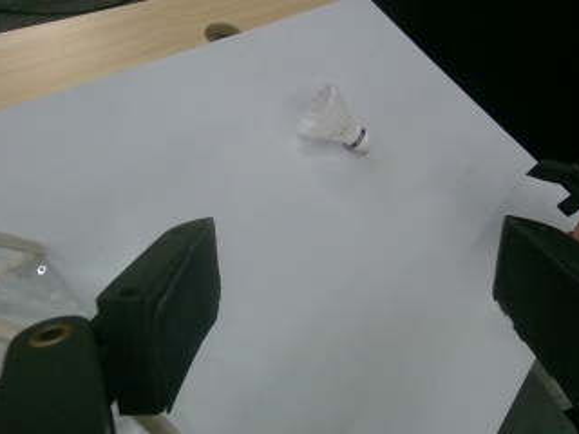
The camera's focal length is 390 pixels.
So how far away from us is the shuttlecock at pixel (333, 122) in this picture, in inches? Approximately 16 in.
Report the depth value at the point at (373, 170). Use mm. Approximately 441 mm.
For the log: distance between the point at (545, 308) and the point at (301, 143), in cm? Approximately 37 cm.
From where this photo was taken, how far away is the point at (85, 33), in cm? Approximately 43 cm.
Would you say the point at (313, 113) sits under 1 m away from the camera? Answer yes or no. Yes.
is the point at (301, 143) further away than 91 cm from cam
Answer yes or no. No.
